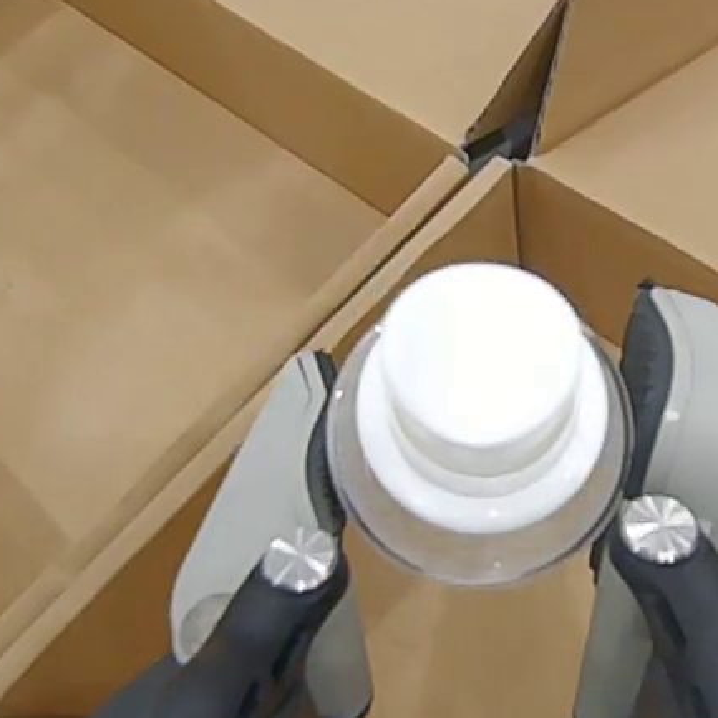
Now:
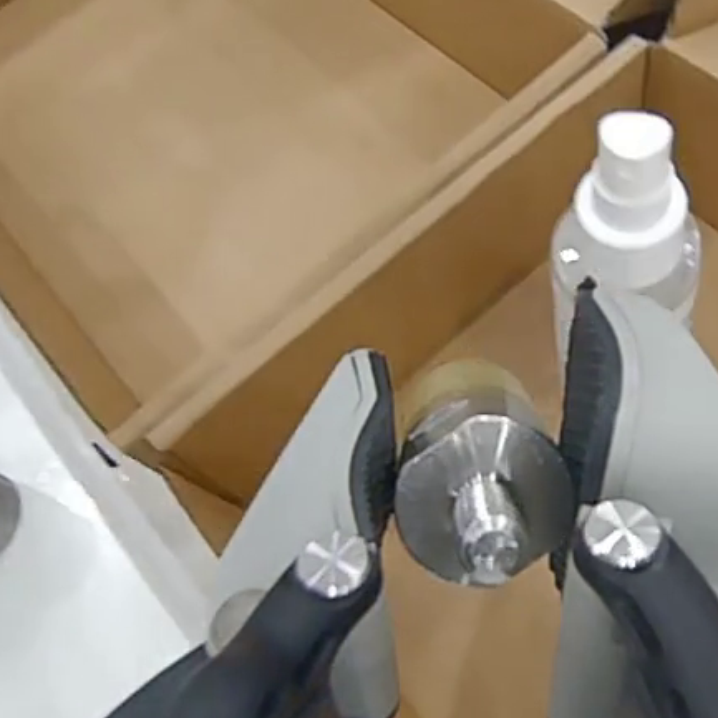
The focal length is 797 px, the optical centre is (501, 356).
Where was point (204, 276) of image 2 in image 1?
[51, 441]
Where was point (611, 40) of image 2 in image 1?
[473, 161]
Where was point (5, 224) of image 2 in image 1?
out of view
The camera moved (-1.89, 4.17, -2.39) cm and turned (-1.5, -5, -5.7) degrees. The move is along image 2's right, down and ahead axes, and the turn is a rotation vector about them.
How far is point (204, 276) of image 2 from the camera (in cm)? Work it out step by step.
In image 1: (51, 441)
Lens distortion: small
Without the rotation = (51, 441) rotated by (1.5, 5, 5.7) degrees = (134, 377)
Parallax in y = 377 - 276 = 101 px
Pixels from centre = 377 - 356 = 21 px
Depth = (focal length · move down - pixels from centre · move ahead) / parallax = (797 · 4.17 - 21 · (-2.39)) / 101 = (3323.49 - (-50.19)) / 101 = 3373.68 / 101 = 33.4 cm
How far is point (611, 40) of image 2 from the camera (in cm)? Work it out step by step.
In image 1: (473, 161)
Lens distortion: small
Without the rotation = (473, 161) rotated by (1.5, 5, 5.7) degrees = (563, 140)
Parallax in y = 140 - 40 = 100 px
Pixels from centre = 140 - 356 = -216 px
Depth = (focal length · move down - pixels from centre · move ahead) / parallax = (797 · 4.17 - (-216) · (-2.39)) / 100 = (3323.49 - 516.24) / 100 = 2807.25 / 100 = 28.1 cm
